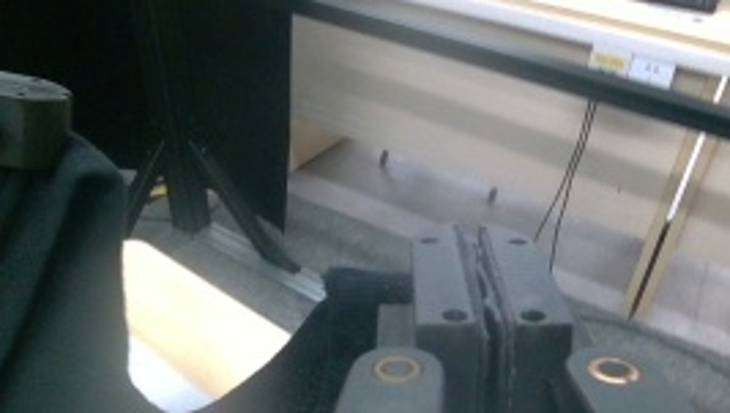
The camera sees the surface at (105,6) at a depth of 4.7 ft.
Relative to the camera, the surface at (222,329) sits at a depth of 1.9 ft.
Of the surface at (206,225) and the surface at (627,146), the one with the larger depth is the surface at (206,225).
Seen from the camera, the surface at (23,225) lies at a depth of 0.6 ft.
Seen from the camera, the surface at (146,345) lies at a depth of 1.8 ft.
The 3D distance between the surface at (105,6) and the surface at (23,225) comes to 4.6 ft.
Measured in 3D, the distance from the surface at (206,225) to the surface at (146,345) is 4.1 ft.
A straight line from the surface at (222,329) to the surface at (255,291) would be 3.3 ft long.
